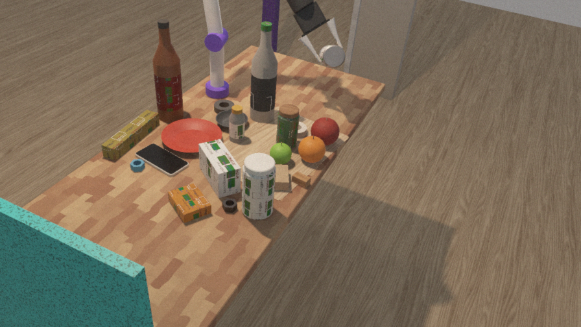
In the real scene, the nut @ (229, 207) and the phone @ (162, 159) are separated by 0.27 metres, point to point.
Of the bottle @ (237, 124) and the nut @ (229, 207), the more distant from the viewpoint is the bottle.
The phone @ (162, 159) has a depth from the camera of 1.33 metres.
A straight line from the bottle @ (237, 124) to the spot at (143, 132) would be 0.27 metres long.
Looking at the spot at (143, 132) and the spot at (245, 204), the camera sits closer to the spot at (245, 204).
